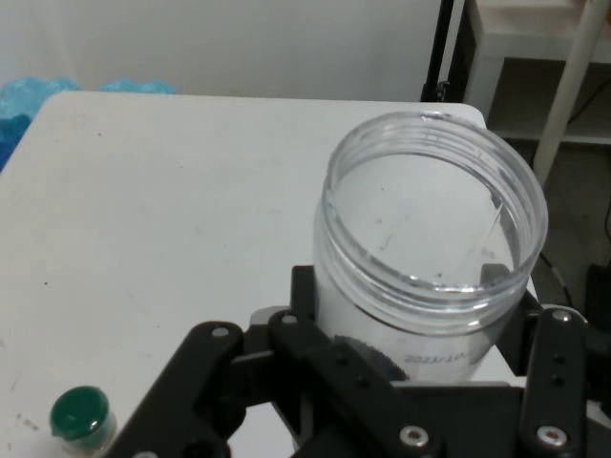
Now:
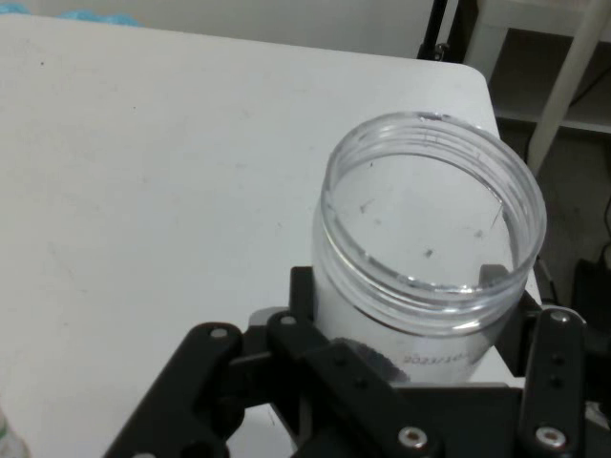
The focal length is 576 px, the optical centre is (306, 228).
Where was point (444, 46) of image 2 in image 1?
[445, 83]
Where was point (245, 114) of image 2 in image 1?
[276, 164]
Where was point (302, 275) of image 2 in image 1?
on the gripper
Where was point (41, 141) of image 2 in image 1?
[107, 201]
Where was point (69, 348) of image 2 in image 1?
[152, 373]
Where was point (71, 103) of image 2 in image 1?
[128, 165]
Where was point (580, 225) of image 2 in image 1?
[590, 232]
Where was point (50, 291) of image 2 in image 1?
[131, 327]
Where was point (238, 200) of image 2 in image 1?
[277, 240]
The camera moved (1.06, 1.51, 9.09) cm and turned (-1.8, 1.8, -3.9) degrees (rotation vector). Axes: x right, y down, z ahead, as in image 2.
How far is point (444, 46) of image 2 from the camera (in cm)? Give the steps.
Same point in image 1: (445, 83)
Lens distortion: small
Corrected for the turn = (445, 83) rotated by (1.8, -1.8, 3.9) degrees = (437, 74)
Parallax in y = 74 - 46 = 28 px
Pixels from centre = 74 - 228 = -154 px
Depth = (focal length × move down - pixels from centre × move ahead) / parallax = (576 × 1.51 - (-154) × 9.09) / 28 = (869.76 - (-1399.86)) / 28 = 2269.62 / 28 = 81.1 cm
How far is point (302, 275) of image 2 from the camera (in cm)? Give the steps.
Same point in image 1: it moves with the camera, so can't triangulate
Depth ≈ 18.2 cm
